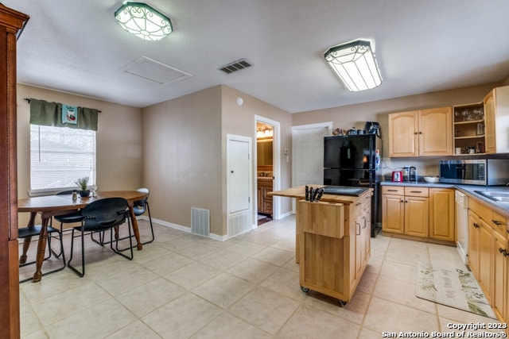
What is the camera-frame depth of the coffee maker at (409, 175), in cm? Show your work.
Edge pixels: (410, 166), (410, 182)
Physical size across the line of sight ~ 29.8 cm
Size in pixels = 182 - 166 = 16 px
Focal length ~ 220 px
Depth = focal length * physical size / size in pixels = 220 * 29.8 / 16 = 409.8 cm
